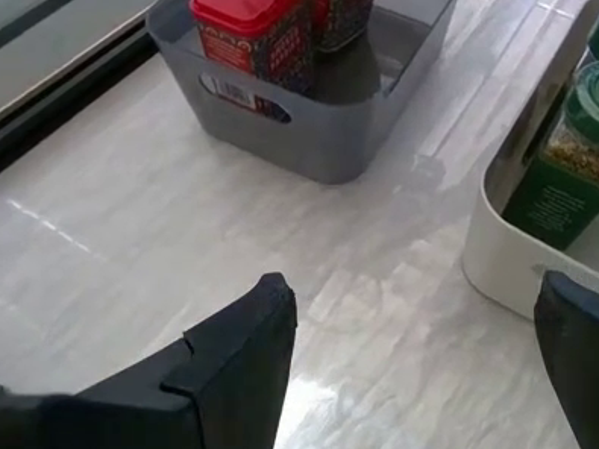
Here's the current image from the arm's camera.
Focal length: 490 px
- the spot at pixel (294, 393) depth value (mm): 255
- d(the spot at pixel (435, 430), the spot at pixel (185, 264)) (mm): 165
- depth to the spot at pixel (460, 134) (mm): 328
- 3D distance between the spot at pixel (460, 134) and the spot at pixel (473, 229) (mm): 117
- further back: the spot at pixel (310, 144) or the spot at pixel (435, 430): spot at pixel (310, 144)
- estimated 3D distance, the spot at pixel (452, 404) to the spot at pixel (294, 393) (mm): 81
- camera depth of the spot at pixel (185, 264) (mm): 297
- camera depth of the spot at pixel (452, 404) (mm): 244
